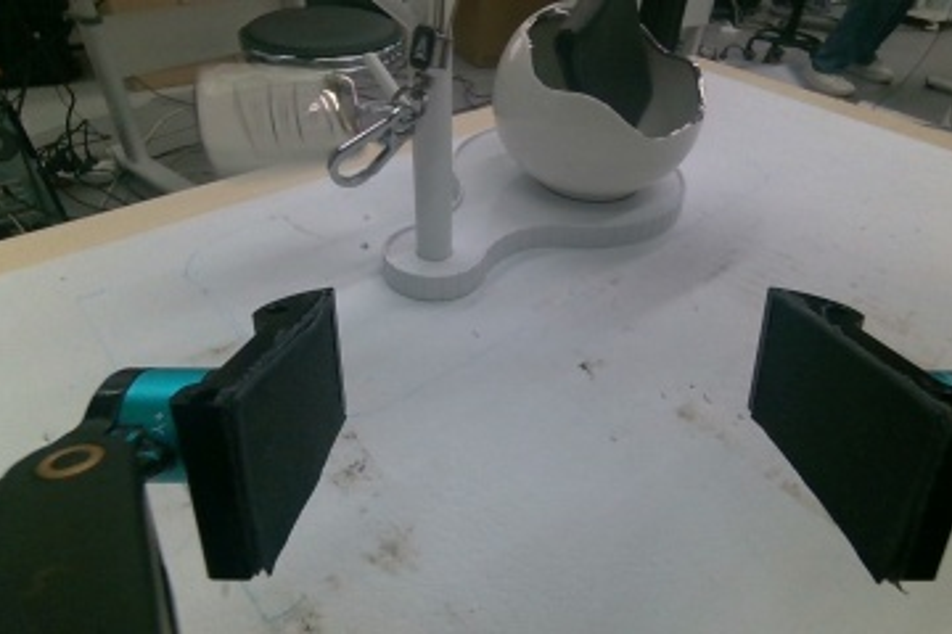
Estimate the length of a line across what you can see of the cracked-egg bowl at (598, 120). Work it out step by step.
Physical size ≈ 12.6 cm
Edges: (499, 77), (694, 144)
Apparent size = sqrt((694 - 499)^2 + (144 - 77)^2) = 206 px
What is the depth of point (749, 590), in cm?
20.3
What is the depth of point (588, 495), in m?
0.229
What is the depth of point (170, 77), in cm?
216.1
